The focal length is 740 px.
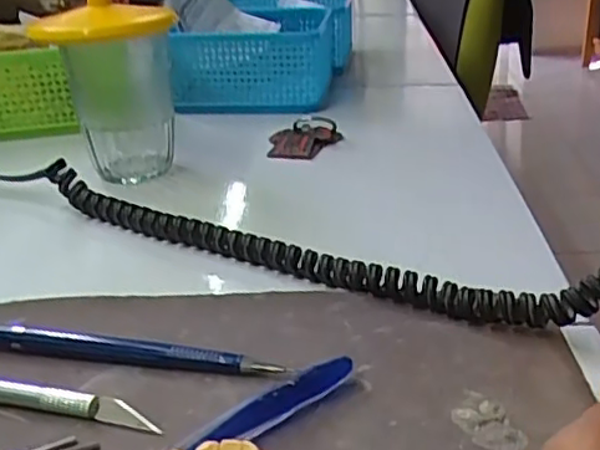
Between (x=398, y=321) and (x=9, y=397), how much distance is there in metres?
0.151

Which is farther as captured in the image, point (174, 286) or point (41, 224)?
point (41, 224)

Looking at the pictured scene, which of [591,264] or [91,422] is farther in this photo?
[591,264]

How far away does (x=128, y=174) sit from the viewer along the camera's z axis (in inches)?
18.73

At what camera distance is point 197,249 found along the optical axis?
379 mm

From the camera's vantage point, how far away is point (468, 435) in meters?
0.240

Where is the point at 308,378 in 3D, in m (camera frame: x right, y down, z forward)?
(0.003, 0.054, 0.256)

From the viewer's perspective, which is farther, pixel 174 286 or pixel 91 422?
pixel 174 286

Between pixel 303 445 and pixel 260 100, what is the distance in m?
0.395

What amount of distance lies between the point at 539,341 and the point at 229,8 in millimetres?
483

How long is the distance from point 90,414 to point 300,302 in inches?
4.03

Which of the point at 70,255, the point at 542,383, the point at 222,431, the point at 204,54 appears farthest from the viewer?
the point at 204,54

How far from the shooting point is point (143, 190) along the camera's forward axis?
18.50 inches

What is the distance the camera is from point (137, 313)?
1.063 ft

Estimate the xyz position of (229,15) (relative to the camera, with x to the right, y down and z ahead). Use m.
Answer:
(-0.063, -0.191, 0.680)

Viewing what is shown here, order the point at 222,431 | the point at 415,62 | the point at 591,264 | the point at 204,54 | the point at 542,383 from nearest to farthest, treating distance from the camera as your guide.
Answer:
the point at 222,431 → the point at 542,383 → the point at 204,54 → the point at 415,62 → the point at 591,264

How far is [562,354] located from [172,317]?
0.161m

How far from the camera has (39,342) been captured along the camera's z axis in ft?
0.975

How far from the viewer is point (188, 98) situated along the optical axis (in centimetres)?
59.7

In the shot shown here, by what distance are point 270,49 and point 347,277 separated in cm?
29.4

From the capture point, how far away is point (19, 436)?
257 mm

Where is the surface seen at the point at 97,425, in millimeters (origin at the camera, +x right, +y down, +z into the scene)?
(-69, 69, 256)

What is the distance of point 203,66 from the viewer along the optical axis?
0.587m
